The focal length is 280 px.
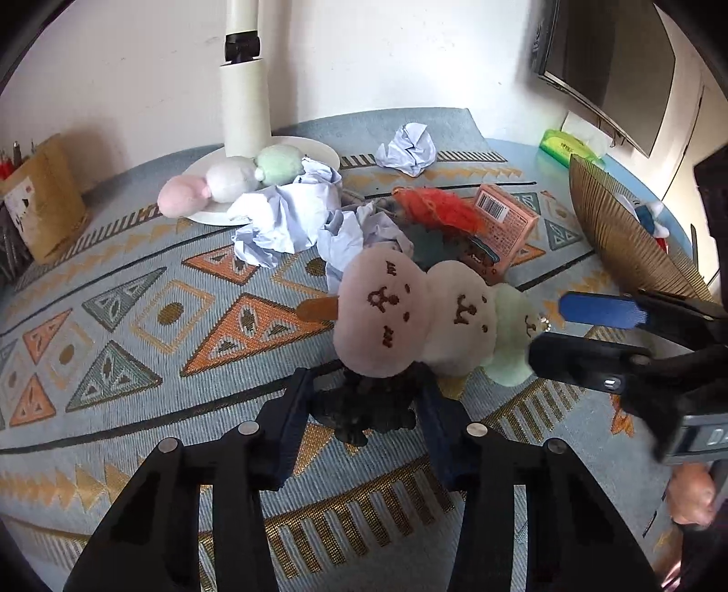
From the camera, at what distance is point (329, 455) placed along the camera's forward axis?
0.106 meters

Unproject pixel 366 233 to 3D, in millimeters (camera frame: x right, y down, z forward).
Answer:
(1, -31, 135)

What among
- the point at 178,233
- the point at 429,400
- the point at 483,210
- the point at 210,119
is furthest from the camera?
the point at 210,119

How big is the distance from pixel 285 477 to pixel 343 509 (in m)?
0.045

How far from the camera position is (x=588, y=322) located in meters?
0.129

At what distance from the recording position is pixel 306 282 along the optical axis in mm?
165

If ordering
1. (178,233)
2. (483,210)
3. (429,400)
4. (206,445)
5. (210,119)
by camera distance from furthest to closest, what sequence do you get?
1. (210,119)
2. (178,233)
3. (483,210)
4. (429,400)
5. (206,445)

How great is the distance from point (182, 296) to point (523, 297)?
0.198 meters

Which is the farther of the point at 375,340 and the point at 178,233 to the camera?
the point at 178,233

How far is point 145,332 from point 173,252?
0.069m

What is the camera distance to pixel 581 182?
0.186 metres

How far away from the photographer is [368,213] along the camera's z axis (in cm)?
14.0

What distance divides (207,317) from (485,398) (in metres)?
0.158

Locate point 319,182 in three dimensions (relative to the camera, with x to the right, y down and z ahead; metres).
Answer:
(-0.025, -0.065, 0.151)

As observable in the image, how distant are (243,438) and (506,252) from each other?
17.1cm

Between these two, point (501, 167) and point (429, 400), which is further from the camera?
point (501, 167)

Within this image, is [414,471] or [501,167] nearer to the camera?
[414,471]

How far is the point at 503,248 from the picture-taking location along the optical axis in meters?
0.161

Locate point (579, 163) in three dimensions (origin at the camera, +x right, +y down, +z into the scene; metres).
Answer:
(0.204, -0.127, 0.184)

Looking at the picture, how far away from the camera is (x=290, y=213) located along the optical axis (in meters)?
0.152

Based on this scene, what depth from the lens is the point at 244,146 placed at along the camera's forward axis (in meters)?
0.223

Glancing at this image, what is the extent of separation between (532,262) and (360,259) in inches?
6.53

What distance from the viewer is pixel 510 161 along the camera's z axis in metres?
0.355
